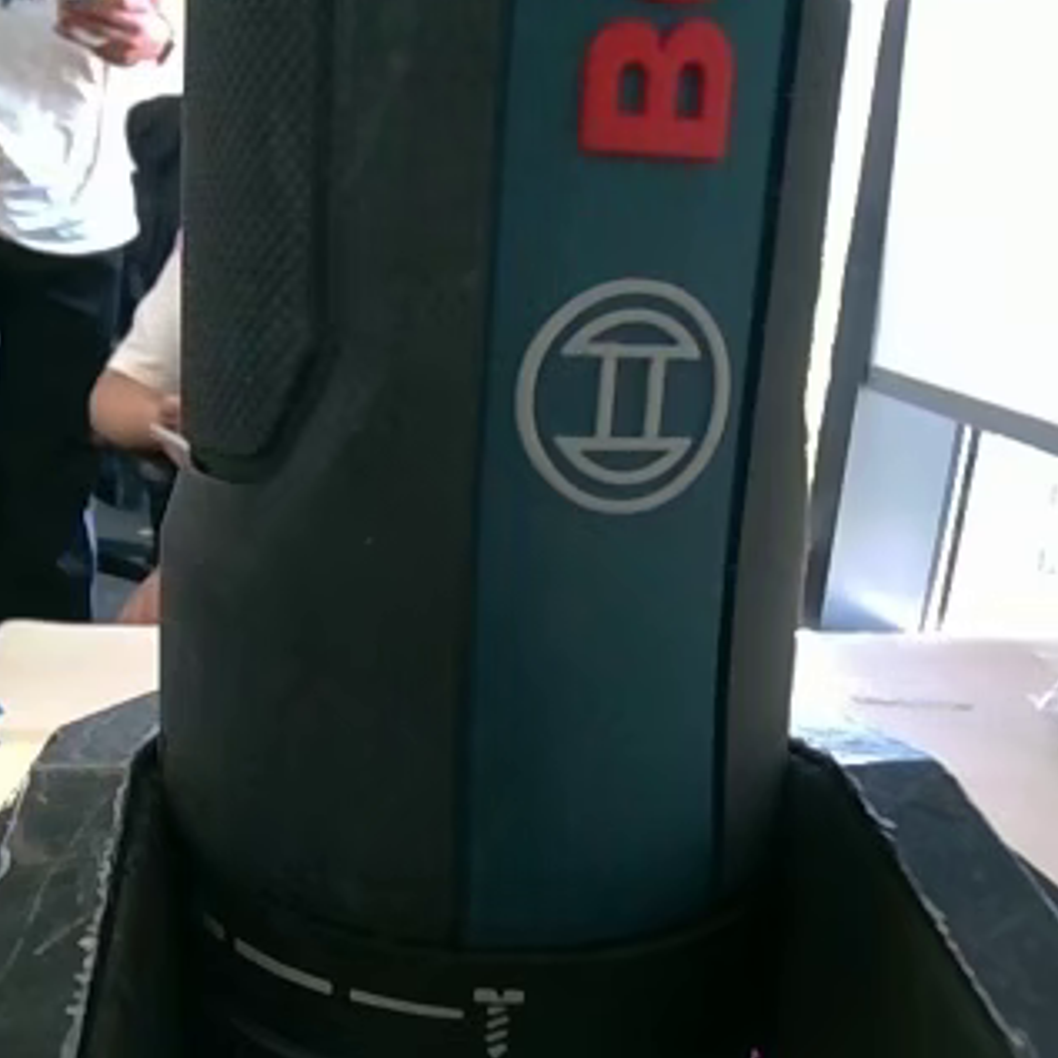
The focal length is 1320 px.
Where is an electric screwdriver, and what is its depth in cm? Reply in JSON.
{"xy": [515, 55], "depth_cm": 5.9}
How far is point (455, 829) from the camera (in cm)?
6.8
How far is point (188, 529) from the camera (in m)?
0.073
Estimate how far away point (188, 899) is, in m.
0.078
